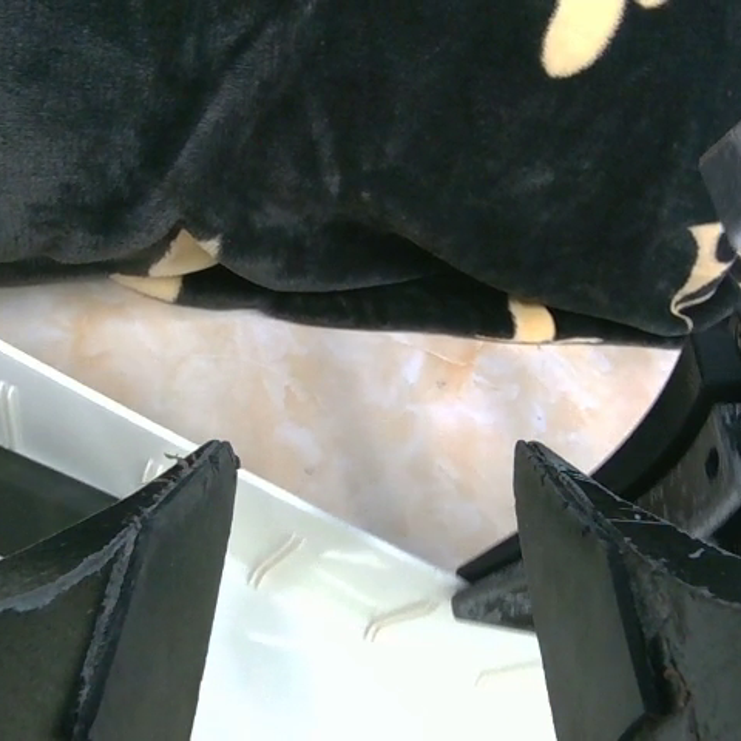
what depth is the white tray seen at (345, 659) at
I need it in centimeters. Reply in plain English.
That's 26.9 cm.
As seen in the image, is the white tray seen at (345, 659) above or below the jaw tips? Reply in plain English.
The white tray seen at (345, 659) appears below the jaw tips in the image.
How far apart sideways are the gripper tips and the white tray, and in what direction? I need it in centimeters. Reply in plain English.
Probably 1.1 cm left.
